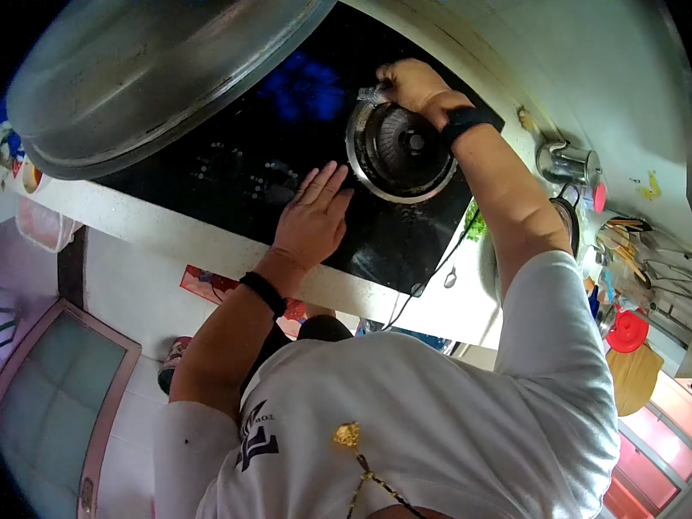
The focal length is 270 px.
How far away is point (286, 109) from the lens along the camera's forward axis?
0.340 m

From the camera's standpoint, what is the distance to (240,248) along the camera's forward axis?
39.4 centimetres

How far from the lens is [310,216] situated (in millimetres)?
355

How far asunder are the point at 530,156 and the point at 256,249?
631 mm

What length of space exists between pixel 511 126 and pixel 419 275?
0.398 metres

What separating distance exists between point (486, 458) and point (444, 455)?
0.096 feet

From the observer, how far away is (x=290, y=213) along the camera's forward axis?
1.191 ft

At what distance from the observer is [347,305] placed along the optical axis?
489 mm

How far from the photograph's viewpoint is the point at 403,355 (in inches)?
9.36

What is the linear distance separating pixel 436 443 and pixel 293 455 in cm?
10.0

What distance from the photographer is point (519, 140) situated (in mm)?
468

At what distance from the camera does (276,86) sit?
0.321m

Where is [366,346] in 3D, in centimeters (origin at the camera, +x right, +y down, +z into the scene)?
(2.1, 8.9, 26.3)

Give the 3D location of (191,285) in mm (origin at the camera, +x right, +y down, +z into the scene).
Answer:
(-743, 112, 1114)

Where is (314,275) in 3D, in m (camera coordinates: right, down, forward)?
(-0.054, 0.026, 0.455)

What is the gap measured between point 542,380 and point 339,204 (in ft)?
1.077

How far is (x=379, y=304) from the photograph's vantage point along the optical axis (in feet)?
1.676
